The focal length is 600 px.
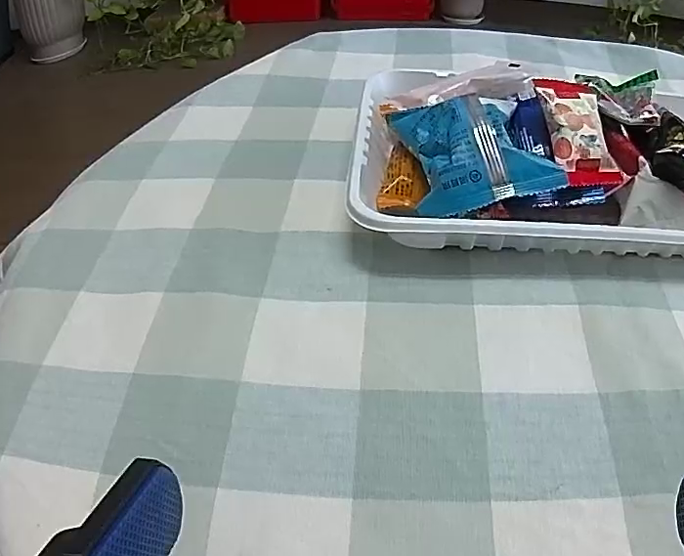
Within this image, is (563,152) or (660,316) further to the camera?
(563,152)

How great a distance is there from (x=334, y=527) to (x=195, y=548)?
0.054 m

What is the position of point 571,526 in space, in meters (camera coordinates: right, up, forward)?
(0.084, -0.094, 0.202)

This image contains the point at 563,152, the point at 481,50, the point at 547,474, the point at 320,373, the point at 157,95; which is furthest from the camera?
the point at 157,95

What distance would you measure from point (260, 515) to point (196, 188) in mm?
232

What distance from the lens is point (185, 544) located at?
0.207 metres

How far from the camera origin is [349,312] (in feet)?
0.966

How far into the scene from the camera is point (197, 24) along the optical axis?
187.1cm

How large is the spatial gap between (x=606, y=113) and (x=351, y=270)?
0.605 ft

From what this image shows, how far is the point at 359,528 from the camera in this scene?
21.0 centimetres

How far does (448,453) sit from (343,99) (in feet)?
1.065

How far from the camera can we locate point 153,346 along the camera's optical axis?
0.283m

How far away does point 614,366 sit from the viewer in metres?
0.256

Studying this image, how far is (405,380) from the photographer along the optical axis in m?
0.261

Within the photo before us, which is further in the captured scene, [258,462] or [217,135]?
[217,135]

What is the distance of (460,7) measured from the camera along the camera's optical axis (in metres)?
1.956

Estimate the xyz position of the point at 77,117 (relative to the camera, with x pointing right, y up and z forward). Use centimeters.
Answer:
(-79.8, 47.3, 163.4)

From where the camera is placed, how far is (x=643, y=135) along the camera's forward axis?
1.074 ft

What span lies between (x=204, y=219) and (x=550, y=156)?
0.678 ft

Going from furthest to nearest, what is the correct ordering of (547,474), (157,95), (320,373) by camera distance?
1. (157,95)
2. (320,373)
3. (547,474)

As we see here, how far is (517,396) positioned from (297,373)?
0.320ft

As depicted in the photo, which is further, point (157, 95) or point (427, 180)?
point (157, 95)

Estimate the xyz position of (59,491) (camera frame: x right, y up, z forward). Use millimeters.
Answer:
(-123, -88, 224)
